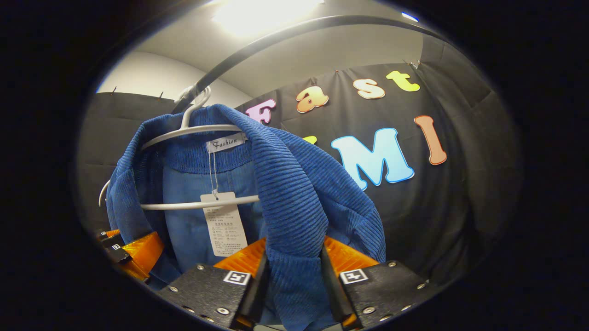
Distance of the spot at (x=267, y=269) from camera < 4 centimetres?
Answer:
no
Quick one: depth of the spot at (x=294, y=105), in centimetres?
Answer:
90.3 centimetres
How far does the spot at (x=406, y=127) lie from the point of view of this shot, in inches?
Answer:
22.0 inches
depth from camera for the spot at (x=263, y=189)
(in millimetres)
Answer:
101 millimetres
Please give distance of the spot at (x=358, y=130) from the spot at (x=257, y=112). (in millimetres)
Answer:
737 millimetres
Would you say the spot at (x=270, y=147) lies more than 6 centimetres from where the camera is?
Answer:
yes
